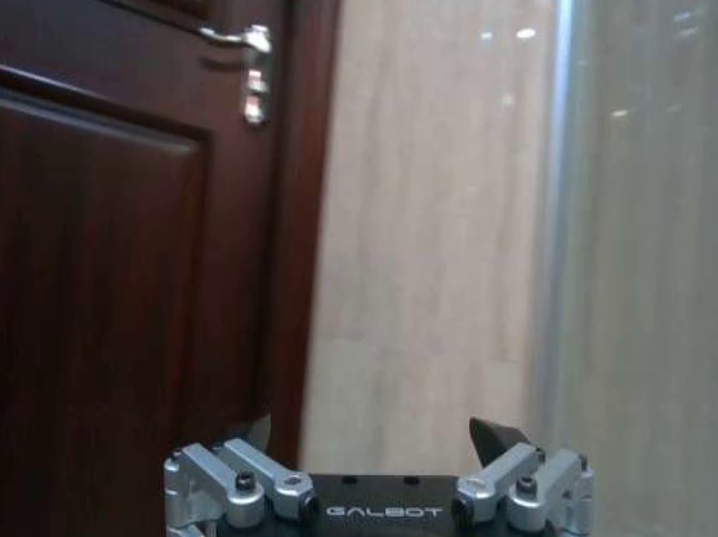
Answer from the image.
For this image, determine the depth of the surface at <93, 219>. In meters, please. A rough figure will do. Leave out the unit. 0.68
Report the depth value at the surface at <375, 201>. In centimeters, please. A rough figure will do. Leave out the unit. 77
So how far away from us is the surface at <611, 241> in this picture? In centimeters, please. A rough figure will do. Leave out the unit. 99
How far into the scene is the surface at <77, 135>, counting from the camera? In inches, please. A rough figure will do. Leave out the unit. 27
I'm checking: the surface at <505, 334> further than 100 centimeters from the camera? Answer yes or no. No
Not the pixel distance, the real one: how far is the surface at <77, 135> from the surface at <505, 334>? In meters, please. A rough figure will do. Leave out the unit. 0.84
